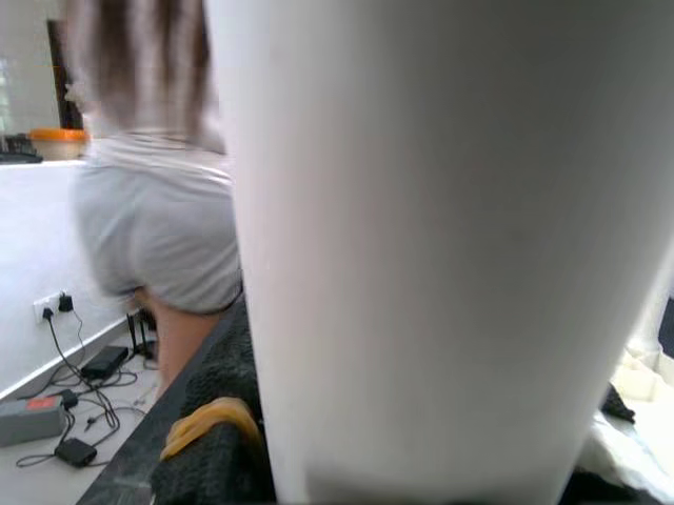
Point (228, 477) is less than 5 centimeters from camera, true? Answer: nope
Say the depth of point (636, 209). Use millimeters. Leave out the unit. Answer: 47
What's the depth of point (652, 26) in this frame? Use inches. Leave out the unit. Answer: 1.6
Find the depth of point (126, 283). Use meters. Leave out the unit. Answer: 0.768
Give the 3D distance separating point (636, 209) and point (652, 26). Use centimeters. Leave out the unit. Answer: 1.8
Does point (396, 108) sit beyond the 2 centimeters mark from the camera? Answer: yep
